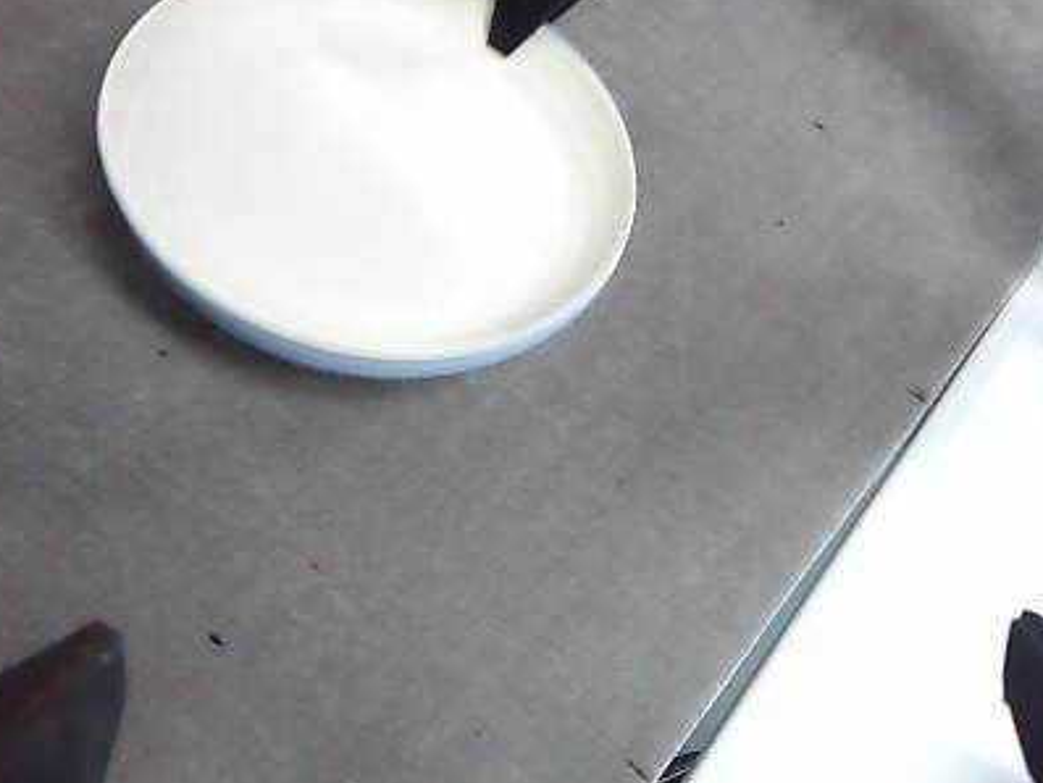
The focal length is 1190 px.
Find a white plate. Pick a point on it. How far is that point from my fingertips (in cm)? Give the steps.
Where the fingertips would meet: at (578, 650), depth ≈ 12.3 cm
White plate: at (353, 166), depth ≈ 52.3 cm
Forward = object depth − fingertip depth = 52.3 − 12.3 = 40.0 cm
Right of the fingertips ≈ -9.5 cm
Down from the fingertips ≈ -11.6 cm
Total distance = √(forward² + right² + down²) = √(40.0² + (-9.5)² + (-11.6)²) = 42.7 cm
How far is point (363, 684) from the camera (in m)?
0.426
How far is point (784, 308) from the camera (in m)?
0.552
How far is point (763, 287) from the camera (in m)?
0.555
